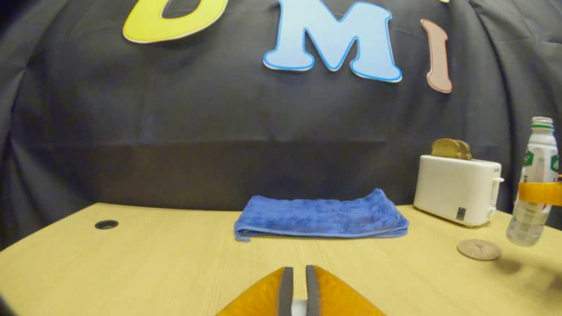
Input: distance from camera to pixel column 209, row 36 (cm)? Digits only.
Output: 49.1
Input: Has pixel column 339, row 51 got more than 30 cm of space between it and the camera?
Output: Yes
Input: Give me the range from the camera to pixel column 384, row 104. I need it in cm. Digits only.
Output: 55.4
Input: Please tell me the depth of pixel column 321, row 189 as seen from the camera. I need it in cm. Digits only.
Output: 56.5
